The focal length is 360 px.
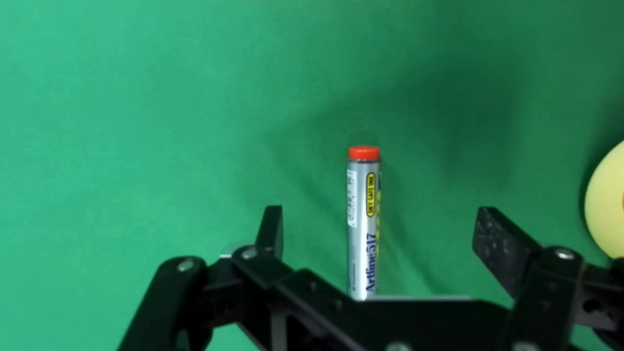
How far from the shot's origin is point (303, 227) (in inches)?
8.53

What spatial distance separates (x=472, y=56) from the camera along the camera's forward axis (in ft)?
0.635

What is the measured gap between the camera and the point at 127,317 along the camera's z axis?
232 mm

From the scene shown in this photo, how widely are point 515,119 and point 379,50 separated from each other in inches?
3.39

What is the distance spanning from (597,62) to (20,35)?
1.024ft

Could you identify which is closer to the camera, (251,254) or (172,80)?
(251,254)

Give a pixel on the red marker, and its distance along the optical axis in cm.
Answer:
(363, 215), 19.9 cm

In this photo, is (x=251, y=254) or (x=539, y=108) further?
(x=539, y=108)

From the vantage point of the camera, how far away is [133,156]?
0.207m

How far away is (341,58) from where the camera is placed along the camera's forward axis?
0.194 meters

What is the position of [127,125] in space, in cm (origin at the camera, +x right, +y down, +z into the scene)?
(-10.6, -3.0, 20.3)

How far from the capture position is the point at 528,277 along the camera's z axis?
0.315 feet

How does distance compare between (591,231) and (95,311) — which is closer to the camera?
(591,231)

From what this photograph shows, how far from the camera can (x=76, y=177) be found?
0.211 meters

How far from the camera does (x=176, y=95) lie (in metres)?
0.199

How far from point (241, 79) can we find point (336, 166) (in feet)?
0.237

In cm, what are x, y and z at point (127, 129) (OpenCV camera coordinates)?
(-10.6, -2.7, 20.4)

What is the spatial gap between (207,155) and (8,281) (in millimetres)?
155
